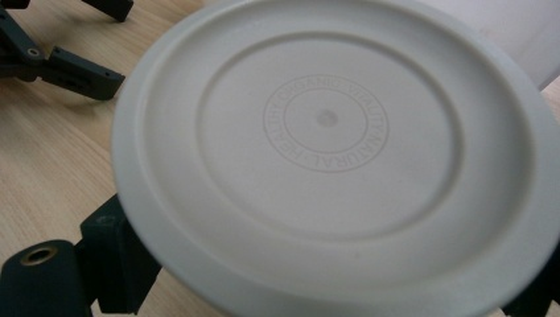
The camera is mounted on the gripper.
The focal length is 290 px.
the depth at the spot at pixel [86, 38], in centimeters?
23.7 cm
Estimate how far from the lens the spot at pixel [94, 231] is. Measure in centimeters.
6.2 cm
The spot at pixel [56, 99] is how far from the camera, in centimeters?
20.0 cm
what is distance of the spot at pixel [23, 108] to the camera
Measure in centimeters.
19.5 cm
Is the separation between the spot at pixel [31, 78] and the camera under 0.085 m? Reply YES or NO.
NO
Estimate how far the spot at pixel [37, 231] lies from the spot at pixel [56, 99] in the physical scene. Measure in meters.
0.099 m
